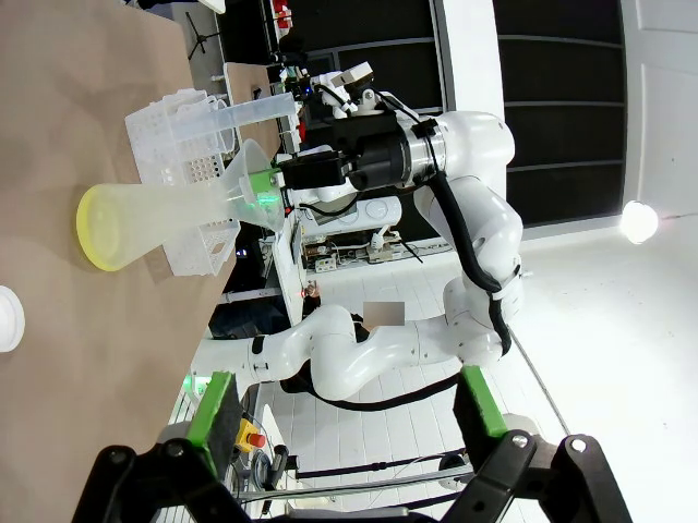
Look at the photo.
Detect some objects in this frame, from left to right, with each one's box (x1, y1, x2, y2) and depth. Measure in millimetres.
- white round lid: [0, 285, 25, 352]; 239 mm
- red emergency stop button: [248, 434, 266, 448]; 983 mm

